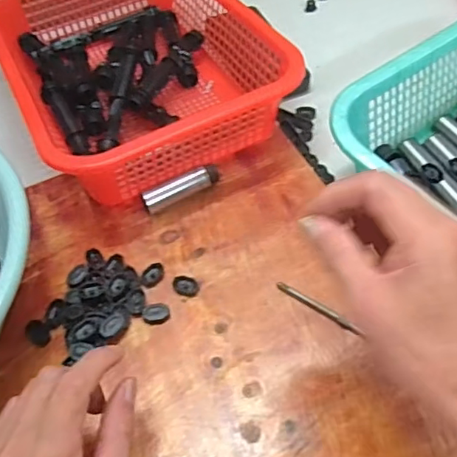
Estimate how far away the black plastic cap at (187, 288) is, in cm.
47.4
